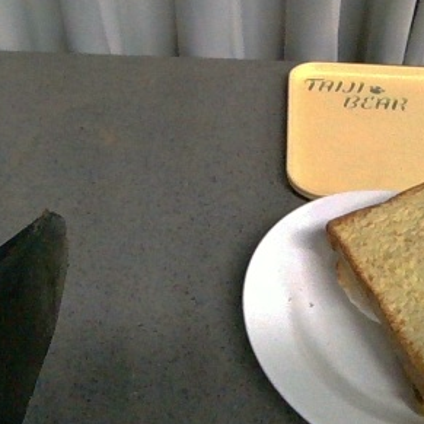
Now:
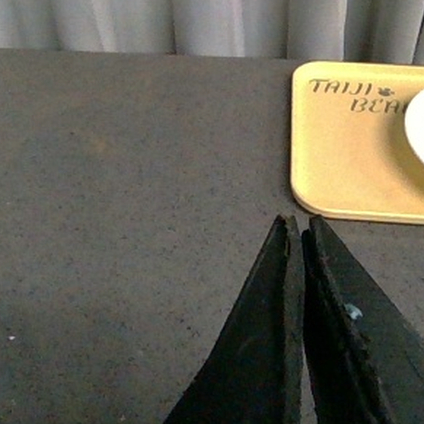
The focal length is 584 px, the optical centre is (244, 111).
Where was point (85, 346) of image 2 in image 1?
[98, 314]
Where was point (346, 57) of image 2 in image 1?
[340, 57]
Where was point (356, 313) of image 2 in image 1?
on the gripper
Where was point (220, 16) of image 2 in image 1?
[221, 19]
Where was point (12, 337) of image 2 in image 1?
hidden
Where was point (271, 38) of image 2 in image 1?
[269, 39]
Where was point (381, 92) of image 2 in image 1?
[372, 90]
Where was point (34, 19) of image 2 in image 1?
[44, 23]
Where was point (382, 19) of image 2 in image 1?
[374, 22]
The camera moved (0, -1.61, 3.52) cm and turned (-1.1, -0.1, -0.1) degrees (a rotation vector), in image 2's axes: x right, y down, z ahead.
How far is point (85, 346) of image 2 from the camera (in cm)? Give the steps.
In image 1: (98, 314)
Lens distortion: small
With the camera's turn undone = (98, 314) rotated by (1.1, 0.1, 0.1) degrees = (100, 301)
Disparity in y = 301 - 346 = -45 px
Pixels from centre = 301 - 111 = 190 px
Depth = (focal length · move down - pixels from centre · move ahead) / disparity = (584 · (-1.61) - 190 · 3.52) / (-45) = (-940.24 - 668.8) / (-45) = -1609.04 / (-45) = 35.8 cm
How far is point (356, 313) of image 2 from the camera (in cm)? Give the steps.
In image 1: it moves with the camera, so can't triangulate
Depth by eye ≈ 7.3 cm
